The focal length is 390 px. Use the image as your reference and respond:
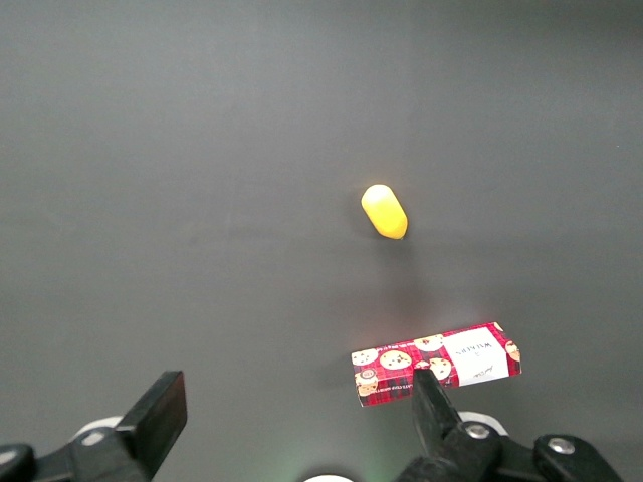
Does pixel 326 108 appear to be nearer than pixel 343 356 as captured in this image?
Yes

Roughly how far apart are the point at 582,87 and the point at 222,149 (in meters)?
0.517

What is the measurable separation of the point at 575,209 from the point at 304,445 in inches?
22.82

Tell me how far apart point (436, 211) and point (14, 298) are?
66.7cm

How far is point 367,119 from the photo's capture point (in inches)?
21.69

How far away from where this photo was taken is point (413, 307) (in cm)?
61.1

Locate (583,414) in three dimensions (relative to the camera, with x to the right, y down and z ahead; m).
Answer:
(0.436, 0.283, 0.652)

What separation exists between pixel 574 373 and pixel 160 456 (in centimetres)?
70.7

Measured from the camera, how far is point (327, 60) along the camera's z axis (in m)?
0.532

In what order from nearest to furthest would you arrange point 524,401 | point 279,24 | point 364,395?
1. point 279,24
2. point 364,395
3. point 524,401

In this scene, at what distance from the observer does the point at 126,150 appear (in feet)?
1.844

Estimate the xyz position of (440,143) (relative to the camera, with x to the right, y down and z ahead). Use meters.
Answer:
(0.167, -0.148, 0.559)

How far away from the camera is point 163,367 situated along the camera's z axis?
66.7cm

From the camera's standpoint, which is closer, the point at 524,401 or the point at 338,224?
the point at 338,224

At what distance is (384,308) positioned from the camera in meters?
0.613

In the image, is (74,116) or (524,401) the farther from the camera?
(524,401)

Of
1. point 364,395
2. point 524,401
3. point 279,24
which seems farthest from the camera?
point 524,401

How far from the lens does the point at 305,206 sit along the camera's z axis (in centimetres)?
57.9

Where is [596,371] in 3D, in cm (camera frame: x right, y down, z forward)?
(44.6, 20.5, 63.5)

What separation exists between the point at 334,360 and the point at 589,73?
22.15 inches

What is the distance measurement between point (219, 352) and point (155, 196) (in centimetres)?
26.6

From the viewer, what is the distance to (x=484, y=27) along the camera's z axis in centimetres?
52.4

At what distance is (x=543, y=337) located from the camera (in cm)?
62.4
